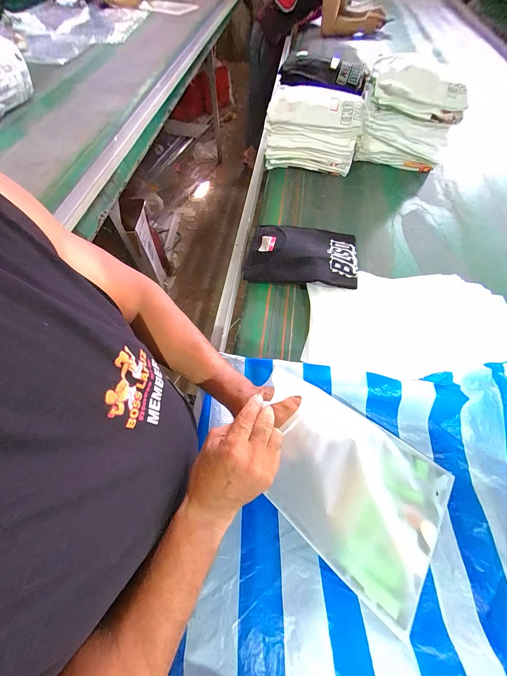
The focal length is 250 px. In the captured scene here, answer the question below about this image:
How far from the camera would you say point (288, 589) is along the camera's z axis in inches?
13.67

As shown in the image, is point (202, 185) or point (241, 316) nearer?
point (241, 316)

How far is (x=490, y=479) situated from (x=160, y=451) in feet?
1.76

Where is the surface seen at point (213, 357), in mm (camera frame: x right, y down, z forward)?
(-66, 32, 408)

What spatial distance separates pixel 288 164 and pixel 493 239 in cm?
68.1

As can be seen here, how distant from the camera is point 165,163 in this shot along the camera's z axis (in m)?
2.17

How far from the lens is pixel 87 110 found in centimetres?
106.6

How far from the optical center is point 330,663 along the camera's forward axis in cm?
31.0

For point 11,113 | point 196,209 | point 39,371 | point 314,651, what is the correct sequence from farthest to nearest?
point 196,209, point 11,113, point 314,651, point 39,371

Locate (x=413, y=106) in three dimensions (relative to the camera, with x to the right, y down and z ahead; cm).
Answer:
(49.3, -71.0, 76.3)

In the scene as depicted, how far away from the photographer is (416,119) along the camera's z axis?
0.79 m

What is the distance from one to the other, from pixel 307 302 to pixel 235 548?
1.647 feet

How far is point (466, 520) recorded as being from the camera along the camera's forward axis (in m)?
0.41

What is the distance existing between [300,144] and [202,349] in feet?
2.65

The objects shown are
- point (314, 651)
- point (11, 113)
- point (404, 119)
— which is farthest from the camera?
point (11, 113)

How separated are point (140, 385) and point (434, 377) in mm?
497

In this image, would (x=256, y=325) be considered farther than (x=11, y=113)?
No

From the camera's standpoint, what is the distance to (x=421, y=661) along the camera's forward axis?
1.075 feet

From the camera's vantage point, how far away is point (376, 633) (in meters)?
0.34

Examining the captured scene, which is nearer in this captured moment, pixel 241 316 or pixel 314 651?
pixel 314 651

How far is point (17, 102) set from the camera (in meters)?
0.97

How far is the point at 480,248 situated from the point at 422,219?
0.18m

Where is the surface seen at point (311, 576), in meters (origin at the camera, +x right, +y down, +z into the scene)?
(0.084, 0.343, 0.357)
